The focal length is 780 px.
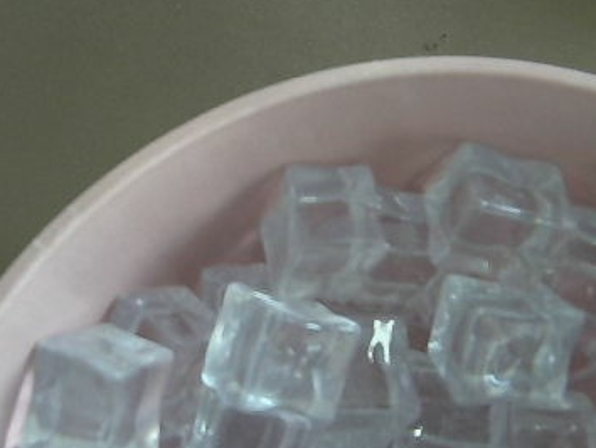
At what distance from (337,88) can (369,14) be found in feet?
0.418

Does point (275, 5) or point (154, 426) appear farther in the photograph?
point (275, 5)

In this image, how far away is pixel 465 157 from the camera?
0.557 ft

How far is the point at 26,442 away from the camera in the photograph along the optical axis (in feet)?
0.460

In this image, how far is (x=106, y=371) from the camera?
13.9 cm

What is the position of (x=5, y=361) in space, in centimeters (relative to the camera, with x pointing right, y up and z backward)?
(-5.1, -2.4, -13.4)

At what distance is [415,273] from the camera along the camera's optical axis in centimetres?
17.4

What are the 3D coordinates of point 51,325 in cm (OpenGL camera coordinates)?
(-4.6, -1.9, -14.3)

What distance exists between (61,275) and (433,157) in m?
0.083

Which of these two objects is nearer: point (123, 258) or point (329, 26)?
point (123, 258)

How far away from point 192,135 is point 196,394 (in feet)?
0.172

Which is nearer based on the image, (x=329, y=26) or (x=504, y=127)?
(x=504, y=127)

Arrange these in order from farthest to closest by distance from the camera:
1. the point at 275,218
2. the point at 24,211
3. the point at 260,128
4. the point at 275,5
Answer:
1. the point at 275,5
2. the point at 24,211
3. the point at 275,218
4. the point at 260,128

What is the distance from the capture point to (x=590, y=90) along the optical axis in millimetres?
153

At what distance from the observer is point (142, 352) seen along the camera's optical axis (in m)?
0.146

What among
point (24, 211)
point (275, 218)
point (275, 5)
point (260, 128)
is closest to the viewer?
point (260, 128)

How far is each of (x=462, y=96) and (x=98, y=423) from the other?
94mm

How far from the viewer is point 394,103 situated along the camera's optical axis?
15.5cm

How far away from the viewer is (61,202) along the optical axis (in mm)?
229

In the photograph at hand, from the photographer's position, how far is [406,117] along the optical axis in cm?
15.9

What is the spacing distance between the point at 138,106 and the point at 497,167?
119 millimetres

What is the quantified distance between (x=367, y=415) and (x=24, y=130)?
0.454 feet

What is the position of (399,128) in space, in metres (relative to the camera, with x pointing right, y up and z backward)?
(0.021, 0.020, -0.162)
